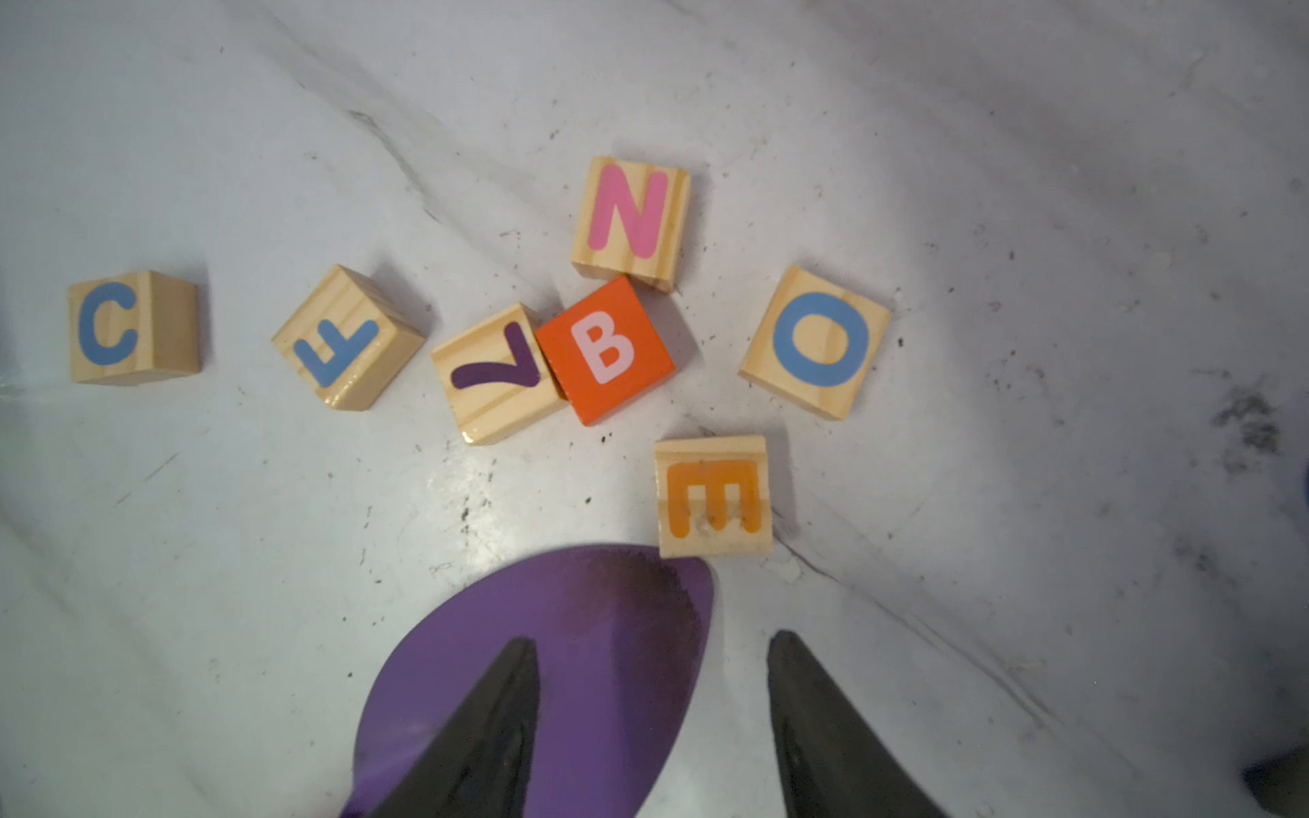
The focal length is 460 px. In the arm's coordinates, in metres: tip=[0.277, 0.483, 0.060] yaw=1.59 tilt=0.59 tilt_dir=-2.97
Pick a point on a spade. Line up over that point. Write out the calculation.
Spade: at (603, 602)
Spot straight below the gripper: (659, 618)
Error right in the picture ≈ -0.016 m
Error up in the picture ≈ 0.003 m
Picture right, in the arm's axes = (cos(yaw), sin(yaw)) = (cos(1.59), sin(1.59)) = (-0.019, 1.000)
Picture up, in the arm's axes = (-sin(yaw), cos(yaw)) = (-1.000, -0.019)
Move = error right × picture right + error up × picture up = -0.016 × (-0.019, 1.000) + 0.003 × (-1.000, -0.019) = (-0.003, -0.016) m
Target = tip + move = (0.277, 0.483) + (-0.003, -0.016) = (0.274, 0.467) m
Distance to move = √((-0.003)² + (-0.016)²) = 0.016 m
Already lined up (within 0.02 m)? 0.016 < 0.02, so yes
